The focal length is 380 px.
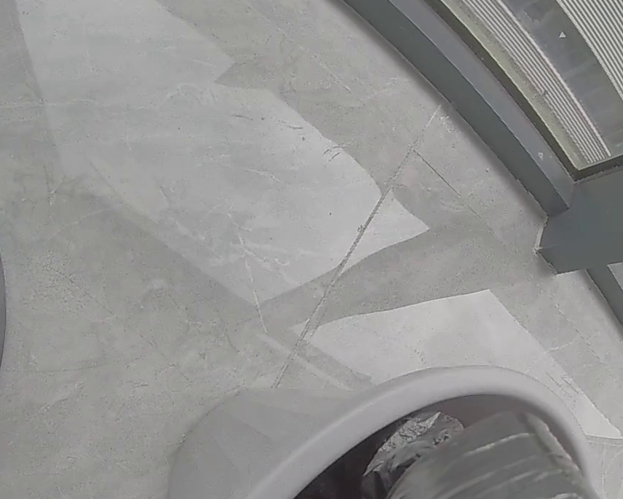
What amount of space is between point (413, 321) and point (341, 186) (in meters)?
0.169

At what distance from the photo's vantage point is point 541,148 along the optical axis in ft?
1.740

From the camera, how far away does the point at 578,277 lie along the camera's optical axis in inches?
23.03

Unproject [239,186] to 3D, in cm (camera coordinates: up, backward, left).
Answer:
(5.9, -35.7, 6.8)

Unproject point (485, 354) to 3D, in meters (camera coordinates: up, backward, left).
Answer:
(-0.133, -0.441, -0.227)

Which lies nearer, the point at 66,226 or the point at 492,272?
the point at 66,226

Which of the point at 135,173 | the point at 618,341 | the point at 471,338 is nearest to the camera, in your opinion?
the point at 135,173

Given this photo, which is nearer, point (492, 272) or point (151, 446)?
point (151, 446)

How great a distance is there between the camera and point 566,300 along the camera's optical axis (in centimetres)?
55.3

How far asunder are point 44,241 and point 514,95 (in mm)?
608

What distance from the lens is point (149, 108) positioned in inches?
13.29

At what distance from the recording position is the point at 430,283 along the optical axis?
0.426 m

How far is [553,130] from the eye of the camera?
21.22 inches

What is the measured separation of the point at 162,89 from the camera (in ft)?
1.137

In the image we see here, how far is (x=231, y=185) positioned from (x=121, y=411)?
8.49 inches

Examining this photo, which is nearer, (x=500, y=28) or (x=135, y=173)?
(x=135, y=173)

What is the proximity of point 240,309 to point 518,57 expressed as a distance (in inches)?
21.02

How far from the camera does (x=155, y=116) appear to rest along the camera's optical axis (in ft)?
1.111

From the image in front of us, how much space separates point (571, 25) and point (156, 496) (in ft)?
2.340

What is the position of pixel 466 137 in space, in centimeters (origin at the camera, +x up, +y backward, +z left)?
(17.1, -51.8, -22.0)

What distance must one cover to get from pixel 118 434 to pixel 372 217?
0.323 meters

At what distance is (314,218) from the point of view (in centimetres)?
38.3

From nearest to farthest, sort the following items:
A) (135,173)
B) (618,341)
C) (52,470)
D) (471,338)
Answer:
(52,470) < (135,173) < (471,338) < (618,341)
